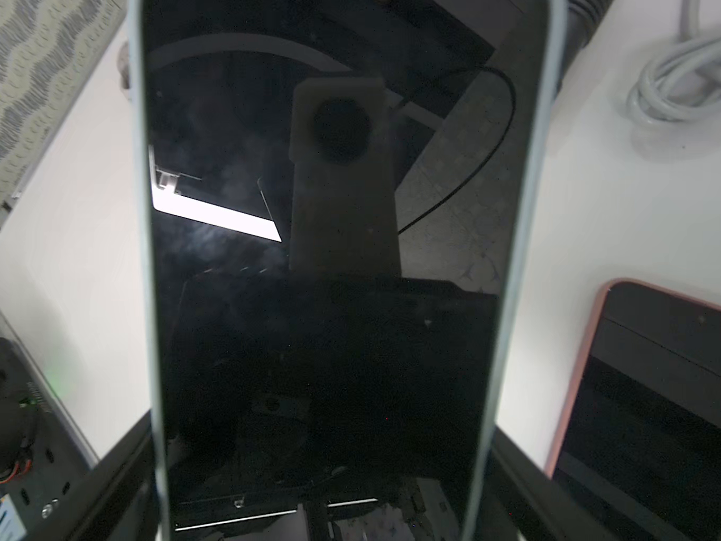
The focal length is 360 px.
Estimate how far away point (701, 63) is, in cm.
21.0
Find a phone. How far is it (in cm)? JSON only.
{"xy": [343, 53], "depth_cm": 6.2}
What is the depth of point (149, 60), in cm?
6.2
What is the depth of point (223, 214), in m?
0.07
